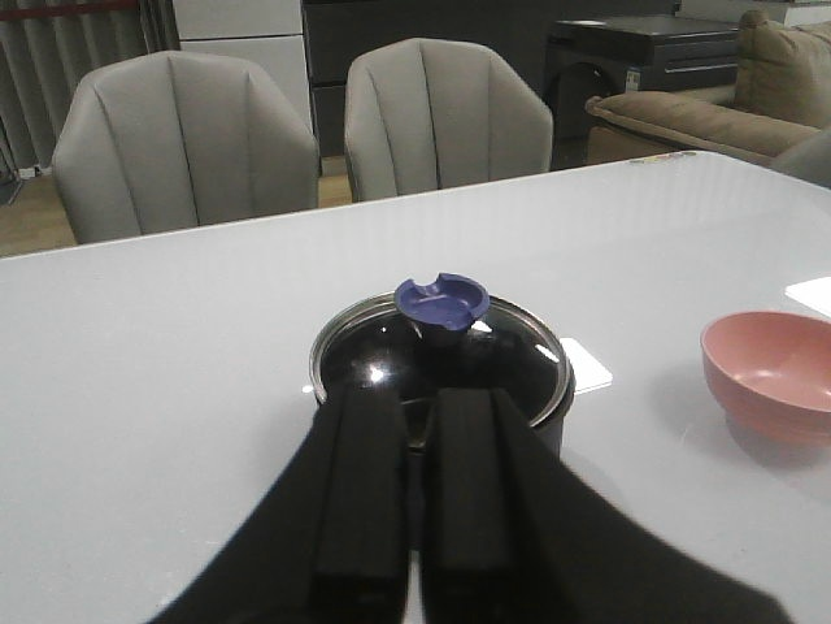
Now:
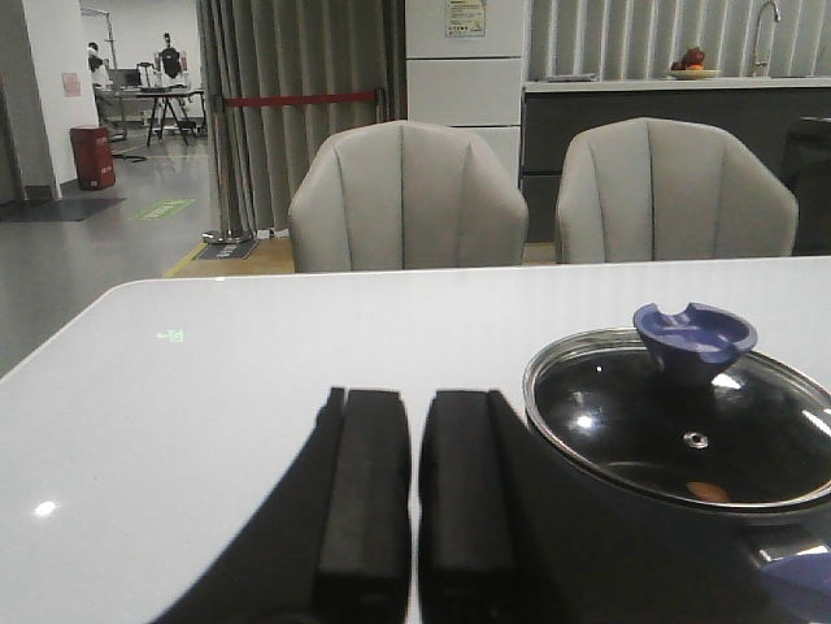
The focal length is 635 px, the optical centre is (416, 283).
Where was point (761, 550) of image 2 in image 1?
hidden
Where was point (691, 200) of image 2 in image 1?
[465, 118]
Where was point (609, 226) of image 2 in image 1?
[396, 150]
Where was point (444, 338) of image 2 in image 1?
[243, 302]
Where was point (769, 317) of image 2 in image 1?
[525, 238]
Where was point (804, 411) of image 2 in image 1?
[536, 345]
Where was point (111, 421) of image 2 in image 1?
out of view
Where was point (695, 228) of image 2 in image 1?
[471, 144]
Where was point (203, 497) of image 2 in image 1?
[11, 520]
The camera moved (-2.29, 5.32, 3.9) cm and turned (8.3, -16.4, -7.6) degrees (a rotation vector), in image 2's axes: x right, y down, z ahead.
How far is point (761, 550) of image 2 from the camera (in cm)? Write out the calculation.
Same point in image 1: hidden, so can't triangulate
Depth by eye ≈ 26.7 cm
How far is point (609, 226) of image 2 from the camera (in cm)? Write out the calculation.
Same point in image 1: (396, 150)
Lens distortion: small
Without the rotation = (396, 150) rotated by (-8.3, 16.4, 7.6) degrees = (592, 252)
Shift in y = 252 - 226 = 26 px
Pixels from centre = 252 - 283 = -31 px
Depth = (focal length · move down - pixels from centre · move ahead) / shift = (635 · 5.32 - (-31) · 3.9) / 26 = (3378.2 - (-120.9)) / 26 = 3499.1 / 26 = 134.6 cm
